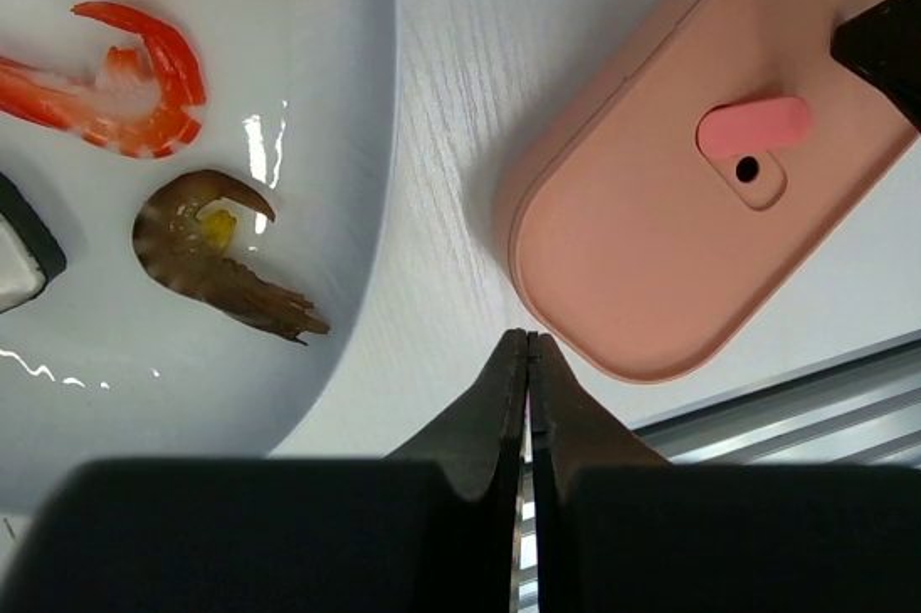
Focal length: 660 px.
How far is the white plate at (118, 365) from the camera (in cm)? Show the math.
True size ≈ 12.2 cm
Opposite edges: (17, 184), (385, 184)
Size in the image = 385 - 17 = 368 px
Depth = focal length · true size / size in the image = 660 · 12.2 / 368 = 21.9 cm
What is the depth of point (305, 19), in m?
0.221
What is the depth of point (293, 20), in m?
0.220
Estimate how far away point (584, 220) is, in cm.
23.2
